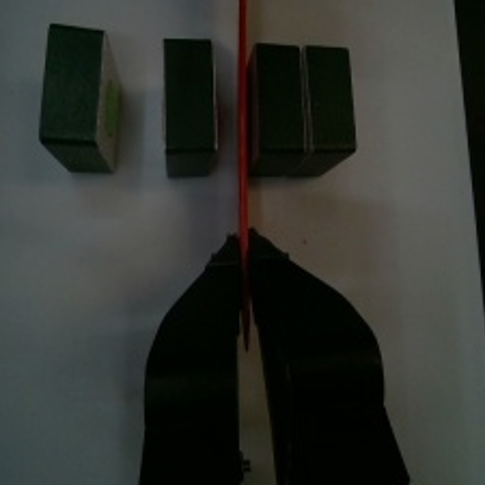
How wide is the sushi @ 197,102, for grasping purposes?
1.7 centimeters.
